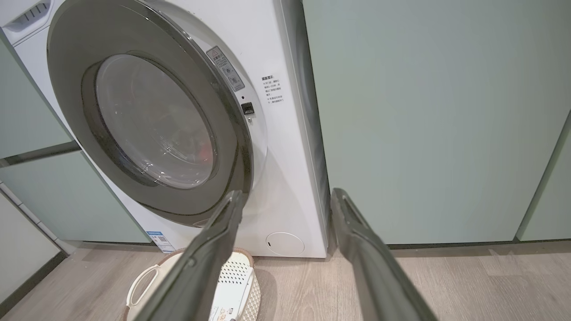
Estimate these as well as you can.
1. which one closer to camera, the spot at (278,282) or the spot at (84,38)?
the spot at (84,38)
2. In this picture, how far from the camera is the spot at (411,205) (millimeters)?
about 489 millimeters
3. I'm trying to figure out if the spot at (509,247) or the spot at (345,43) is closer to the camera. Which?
the spot at (345,43)
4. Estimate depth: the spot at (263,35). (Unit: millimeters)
about 346 millimeters
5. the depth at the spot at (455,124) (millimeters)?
about 378 millimeters
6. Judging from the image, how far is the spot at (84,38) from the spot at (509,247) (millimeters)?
about 1117 millimeters
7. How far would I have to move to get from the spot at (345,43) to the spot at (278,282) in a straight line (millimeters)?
about 626 millimeters
